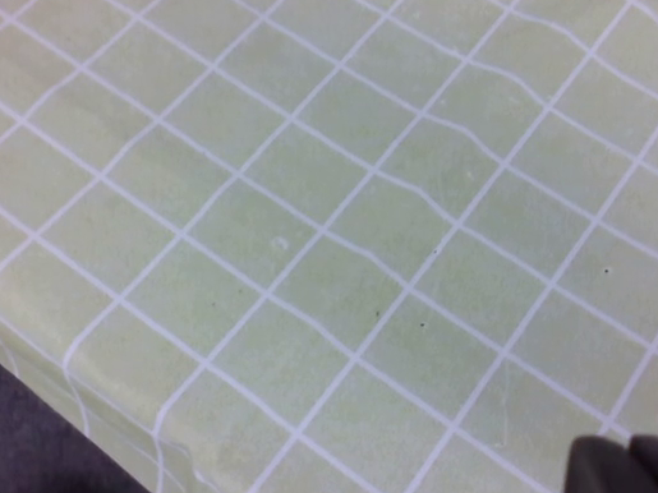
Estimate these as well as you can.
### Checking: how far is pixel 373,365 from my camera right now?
Maybe 31.3 centimetres.

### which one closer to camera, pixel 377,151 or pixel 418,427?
The closer one is pixel 418,427.

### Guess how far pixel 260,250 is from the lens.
It's roughly 33.2 centimetres from the lens.

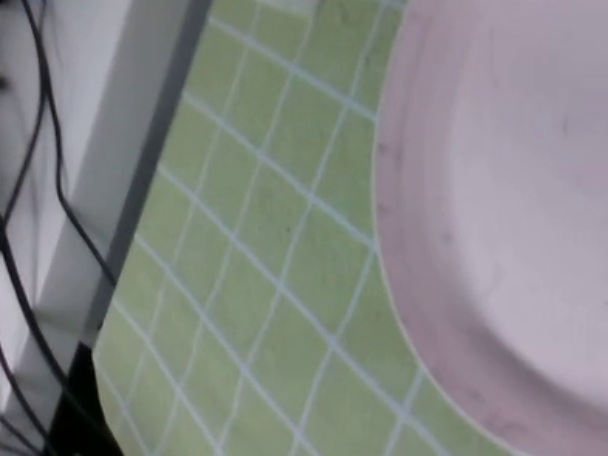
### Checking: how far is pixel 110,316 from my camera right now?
Maybe 51.4 centimetres.

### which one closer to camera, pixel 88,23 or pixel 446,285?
The closer one is pixel 446,285.

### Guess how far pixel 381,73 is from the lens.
It's roughly 34.2 centimetres from the lens.

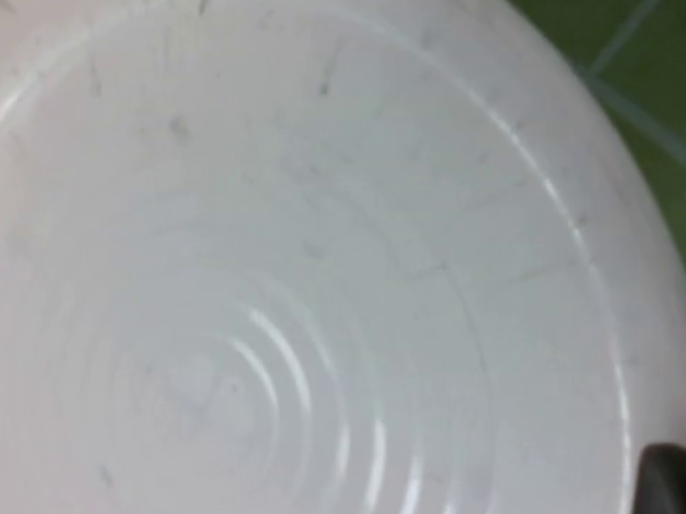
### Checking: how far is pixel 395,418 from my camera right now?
Maybe 16.0 centimetres.

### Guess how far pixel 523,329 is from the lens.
It's roughly 15.1 centimetres from the lens.

